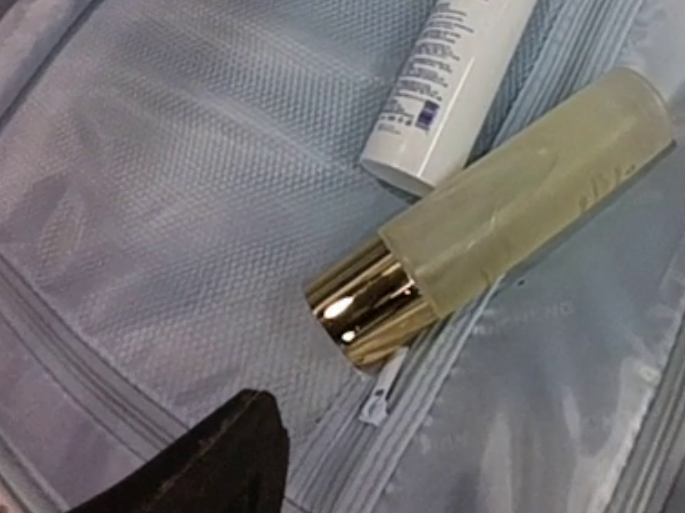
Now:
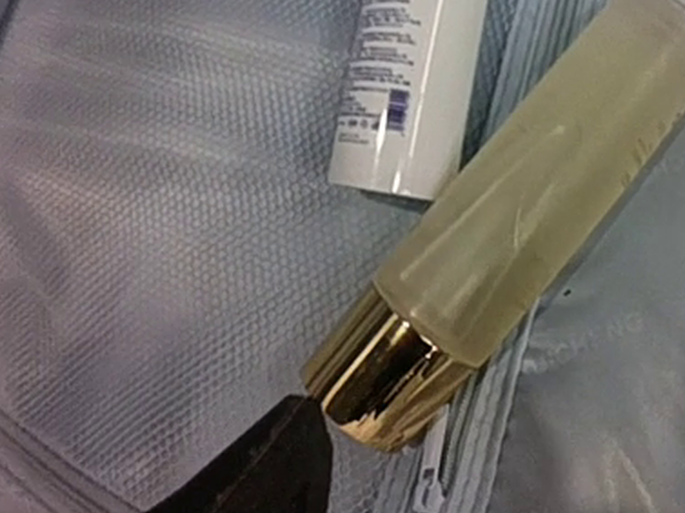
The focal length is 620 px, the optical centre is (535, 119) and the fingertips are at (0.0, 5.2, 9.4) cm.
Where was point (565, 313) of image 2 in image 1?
[516, 295]
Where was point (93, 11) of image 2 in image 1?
out of view
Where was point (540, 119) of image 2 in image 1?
[532, 142]
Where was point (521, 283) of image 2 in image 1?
[491, 259]
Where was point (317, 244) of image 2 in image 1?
[335, 210]
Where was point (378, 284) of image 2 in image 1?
[382, 233]
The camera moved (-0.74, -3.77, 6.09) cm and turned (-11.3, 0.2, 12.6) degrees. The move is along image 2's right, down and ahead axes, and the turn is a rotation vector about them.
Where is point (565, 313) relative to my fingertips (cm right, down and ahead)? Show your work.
Match in image 1: (516, 295)
Lens distortion: small
Corrected for the turn = (516, 295) rotated by (11.3, -0.2, -12.6) degrees = (539, 169)
Shift in y = 169 - 313 = -144 px
Pixels from centre = 169 - 119 = 50 px
Depth = (focal length × move down - pixels from centre × move ahead) / shift = (620 × (-3.77) - 50 × 6.09) / (-144) = (-2337.4 - 304.5) / (-144) = -2641.9 / (-144) = 18.3 cm
Right of the camera ≈ 0.9 cm
Down from the camera ≈ 5.9 cm
From the fingertips = (right, down, depth) - fingertips = (0.9, 5.9, 18.3) - (0.0, 5.2, 9.4) = (0.9, 0.7, 8.9) cm
Is that point where the fingertips would close? no
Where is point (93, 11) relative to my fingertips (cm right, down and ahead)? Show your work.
Match in image 1: out of view, so can't triangulate
Depth by eye ≈ 23.0 cm
Right of the camera ≈ -20.1 cm
Down from the camera ≈ -4.9 cm
From the fingertips = (right, down, depth) - fingertips = (-20.1, -4.9, 23.0) - (0.0, 5.2, 9.4) = (-20.1, -10.1, 13.6) cm
Is that point where the fingertips would close? no
